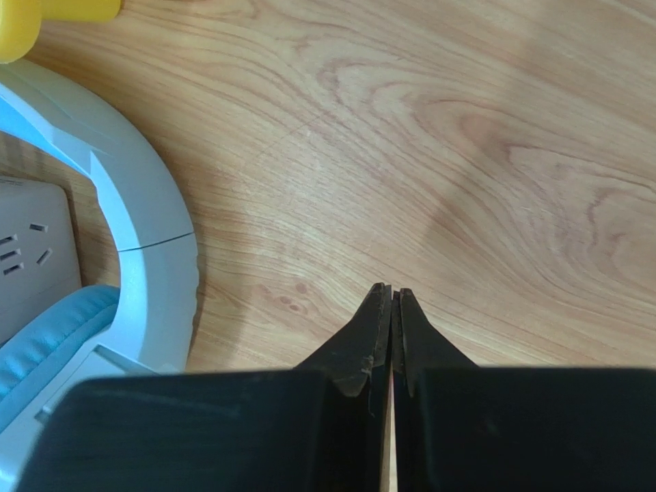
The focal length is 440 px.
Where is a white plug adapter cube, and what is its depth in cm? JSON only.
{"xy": [21, 274], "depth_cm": 18.1}
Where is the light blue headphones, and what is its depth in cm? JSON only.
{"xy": [113, 332], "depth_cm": 17.7}
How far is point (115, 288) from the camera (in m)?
0.205
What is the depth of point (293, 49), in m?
0.166
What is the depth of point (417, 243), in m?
0.188
